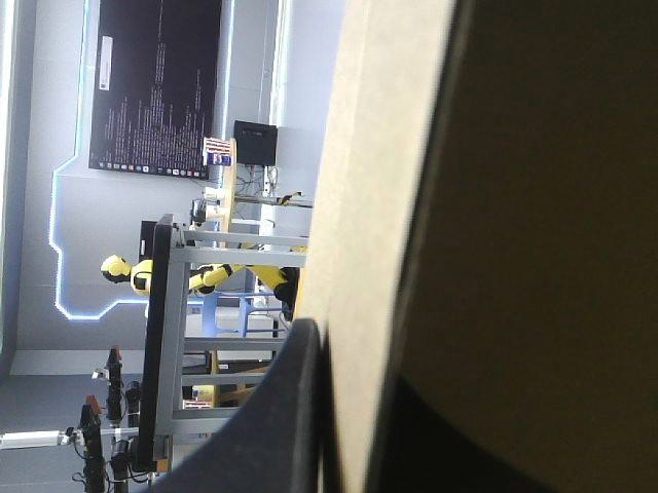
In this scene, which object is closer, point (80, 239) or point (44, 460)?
point (44, 460)

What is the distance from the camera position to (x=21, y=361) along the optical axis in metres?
5.438

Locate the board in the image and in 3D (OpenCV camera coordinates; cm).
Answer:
[535, 205], at (3.2, -0.2, 7.9)

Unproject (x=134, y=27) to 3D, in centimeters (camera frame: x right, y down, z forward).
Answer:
(-209.1, -213.5, 562.3)

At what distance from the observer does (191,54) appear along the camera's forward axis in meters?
5.776

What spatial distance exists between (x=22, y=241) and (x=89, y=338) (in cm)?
128.0

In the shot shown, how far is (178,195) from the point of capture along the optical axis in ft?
19.137

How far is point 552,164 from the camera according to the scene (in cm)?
7.8

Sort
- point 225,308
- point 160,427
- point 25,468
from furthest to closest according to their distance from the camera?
point 225,308 > point 25,468 > point 160,427

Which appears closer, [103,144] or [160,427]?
[160,427]

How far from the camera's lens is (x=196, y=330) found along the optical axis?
526.5 centimetres

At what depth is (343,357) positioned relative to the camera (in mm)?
96

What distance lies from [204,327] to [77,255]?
1702mm

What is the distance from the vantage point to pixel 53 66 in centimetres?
548.8

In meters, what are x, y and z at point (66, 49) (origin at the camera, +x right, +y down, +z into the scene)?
(-2.771, -1.845, 5.506)

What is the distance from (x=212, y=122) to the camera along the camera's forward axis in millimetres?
5875

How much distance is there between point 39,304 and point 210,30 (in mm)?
3587

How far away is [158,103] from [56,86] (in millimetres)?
1050
